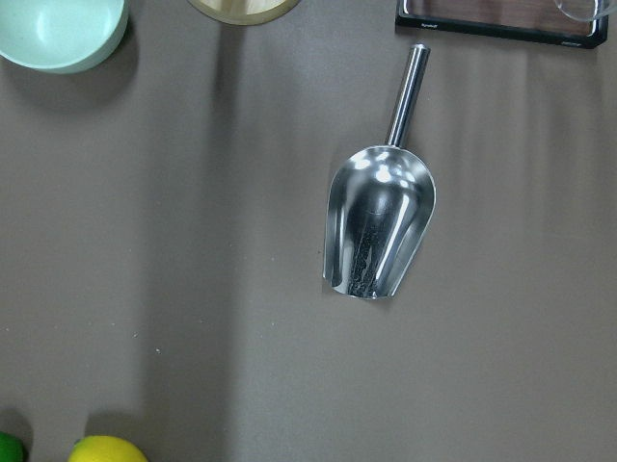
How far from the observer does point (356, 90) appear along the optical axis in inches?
17.90

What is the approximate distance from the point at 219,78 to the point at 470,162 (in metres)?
0.270

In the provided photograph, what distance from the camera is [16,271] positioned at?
43.5cm

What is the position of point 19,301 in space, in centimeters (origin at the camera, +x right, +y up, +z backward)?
(-28.3, -7.1, -43.4)

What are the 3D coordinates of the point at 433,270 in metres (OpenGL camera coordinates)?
(0.125, -0.042, -0.449)

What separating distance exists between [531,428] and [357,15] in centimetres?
45.5

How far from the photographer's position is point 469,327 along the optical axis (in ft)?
1.469

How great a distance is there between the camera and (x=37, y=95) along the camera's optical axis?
0.443m

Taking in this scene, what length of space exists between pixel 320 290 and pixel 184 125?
214 millimetres

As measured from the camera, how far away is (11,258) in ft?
1.428

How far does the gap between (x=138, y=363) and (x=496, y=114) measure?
0.439 meters

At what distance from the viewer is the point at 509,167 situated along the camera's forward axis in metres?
0.457

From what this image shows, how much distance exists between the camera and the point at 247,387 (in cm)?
43.8

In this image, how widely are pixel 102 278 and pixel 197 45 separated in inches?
9.91

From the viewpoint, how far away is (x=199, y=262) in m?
0.441

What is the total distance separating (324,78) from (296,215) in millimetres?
143

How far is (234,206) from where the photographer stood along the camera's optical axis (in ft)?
1.460

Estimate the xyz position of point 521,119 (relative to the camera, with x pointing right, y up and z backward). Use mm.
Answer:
(218, 113, -459)
